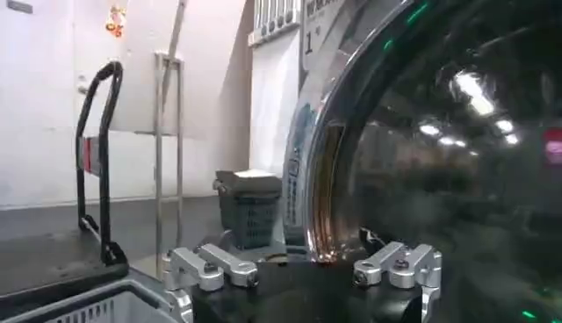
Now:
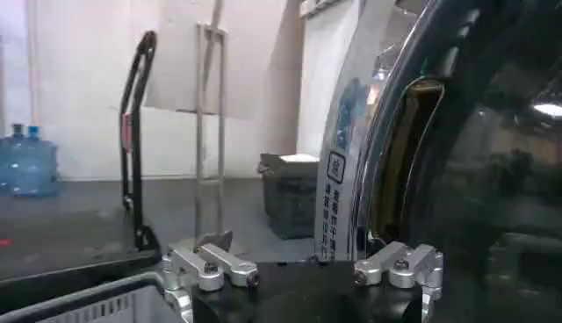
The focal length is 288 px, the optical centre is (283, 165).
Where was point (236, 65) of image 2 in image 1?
[192, 90]
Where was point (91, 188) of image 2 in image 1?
[29, 216]
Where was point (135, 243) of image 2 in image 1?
[102, 259]
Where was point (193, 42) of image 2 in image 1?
[151, 70]
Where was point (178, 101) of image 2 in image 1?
[136, 123]
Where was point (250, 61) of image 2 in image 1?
[205, 87]
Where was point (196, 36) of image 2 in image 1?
[154, 64]
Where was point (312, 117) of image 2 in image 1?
[262, 135]
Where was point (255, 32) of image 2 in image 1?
[209, 61]
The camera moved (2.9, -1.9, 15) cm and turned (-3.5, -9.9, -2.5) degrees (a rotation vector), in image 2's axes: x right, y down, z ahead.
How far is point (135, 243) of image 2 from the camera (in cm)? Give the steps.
Same point in image 1: (102, 259)
Lens distortion: small
Without the rotation = (102, 259) rotated by (3.5, 9.9, 2.5) degrees = (164, 227)
Disparity in x = 164 − 135 = 29 px
Pixels from centre = 164 − 283 = -119 px
Depth = (focal length × move right − pixels from centre × move ahead) ÷ disparity = (288 × 2.9 − (-119) × 15) ÷ 29 = (835.2 − (-1785)) ÷ 29 = 2620.2 ÷ 29 = 90.4 cm
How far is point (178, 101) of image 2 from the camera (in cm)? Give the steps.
Same point in image 1: (136, 123)
Lens distortion: small
Without the rotation = (136, 123) rotated by (3.5, 9.9, 2.5) degrees = (195, 103)
Disparity in x = 195 − 178 = 17 px
Pixels from centre = 195 − 283 = -88 px
Depth = (focal length × move right − pixels from centre × move ahead) ÷ disparity = (288 × 2.9 − (-88) × 15) ÷ 17 = (835.2 − (-1320)) ÷ 17 = 2155.2 ÷ 17 = 126.8 cm
